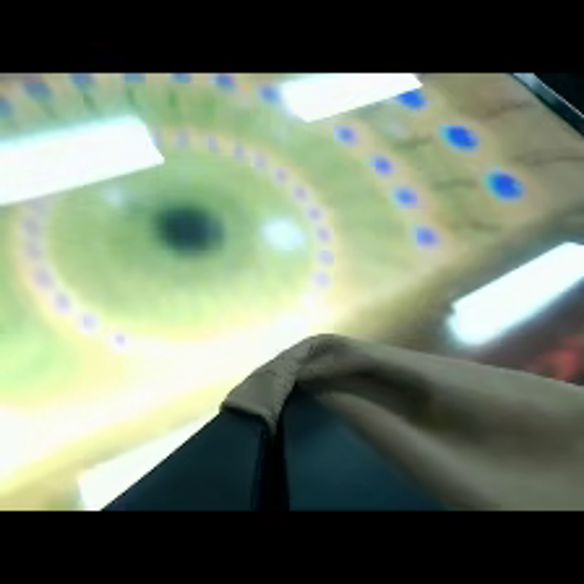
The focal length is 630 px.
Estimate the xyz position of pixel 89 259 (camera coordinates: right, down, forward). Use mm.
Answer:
(-208, -49, 714)

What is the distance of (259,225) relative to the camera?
805mm

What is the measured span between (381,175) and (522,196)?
235mm

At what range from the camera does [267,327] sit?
73.2cm

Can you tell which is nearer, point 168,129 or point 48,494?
point 48,494

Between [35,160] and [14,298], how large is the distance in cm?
20.5

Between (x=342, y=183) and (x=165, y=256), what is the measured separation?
0.291 m

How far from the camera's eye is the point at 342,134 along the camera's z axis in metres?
0.945

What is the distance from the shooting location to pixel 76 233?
72.9cm

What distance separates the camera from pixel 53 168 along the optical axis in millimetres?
775

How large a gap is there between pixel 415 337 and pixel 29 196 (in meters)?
0.495

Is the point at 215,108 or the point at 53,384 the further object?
the point at 215,108

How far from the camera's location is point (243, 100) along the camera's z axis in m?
0.940

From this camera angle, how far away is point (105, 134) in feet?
2.715

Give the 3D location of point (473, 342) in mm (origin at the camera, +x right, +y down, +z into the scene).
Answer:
(254, 52, 792)

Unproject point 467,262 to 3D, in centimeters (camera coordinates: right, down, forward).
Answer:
(27.4, -5.6, 87.6)

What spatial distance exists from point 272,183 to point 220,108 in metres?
0.159

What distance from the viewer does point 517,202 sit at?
958mm

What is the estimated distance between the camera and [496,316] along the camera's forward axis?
2.701 feet

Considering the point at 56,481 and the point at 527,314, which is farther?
the point at 527,314

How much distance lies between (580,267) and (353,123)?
398 millimetres
